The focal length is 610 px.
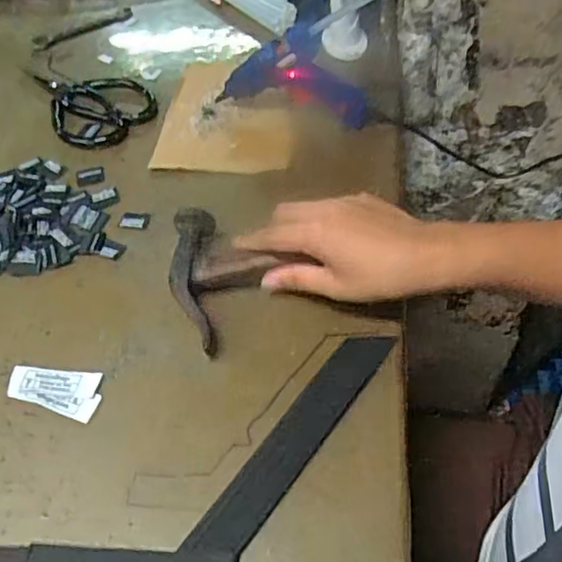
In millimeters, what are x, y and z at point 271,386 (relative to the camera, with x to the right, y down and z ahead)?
(-7, 73, 422)

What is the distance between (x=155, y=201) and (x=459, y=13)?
326mm

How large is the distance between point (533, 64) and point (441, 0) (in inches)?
4.19

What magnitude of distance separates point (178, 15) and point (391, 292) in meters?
0.52

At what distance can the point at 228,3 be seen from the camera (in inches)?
29.30

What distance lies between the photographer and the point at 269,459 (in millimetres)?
386

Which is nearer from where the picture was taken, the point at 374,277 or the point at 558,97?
the point at 374,277

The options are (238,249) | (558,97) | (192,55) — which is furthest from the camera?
(192,55)

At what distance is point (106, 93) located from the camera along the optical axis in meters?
0.65

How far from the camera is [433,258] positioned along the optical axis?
0.40m

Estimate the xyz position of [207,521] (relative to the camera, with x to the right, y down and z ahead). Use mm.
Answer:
(-44, 143, 364)

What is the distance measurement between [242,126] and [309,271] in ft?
0.73

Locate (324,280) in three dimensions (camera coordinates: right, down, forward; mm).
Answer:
(30, 0, 424)

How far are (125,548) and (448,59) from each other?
52.9 centimetres

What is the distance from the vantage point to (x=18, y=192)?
1.801 feet

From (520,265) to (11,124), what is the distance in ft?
1.69

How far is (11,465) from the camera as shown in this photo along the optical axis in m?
0.40

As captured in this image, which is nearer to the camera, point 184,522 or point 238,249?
point 184,522

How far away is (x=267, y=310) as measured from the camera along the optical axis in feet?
1.51

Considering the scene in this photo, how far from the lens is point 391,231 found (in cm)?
40.8

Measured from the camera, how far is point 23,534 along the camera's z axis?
14.45 inches

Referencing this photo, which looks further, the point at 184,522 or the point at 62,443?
the point at 62,443

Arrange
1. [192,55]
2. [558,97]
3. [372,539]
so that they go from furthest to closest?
[192,55] > [558,97] > [372,539]
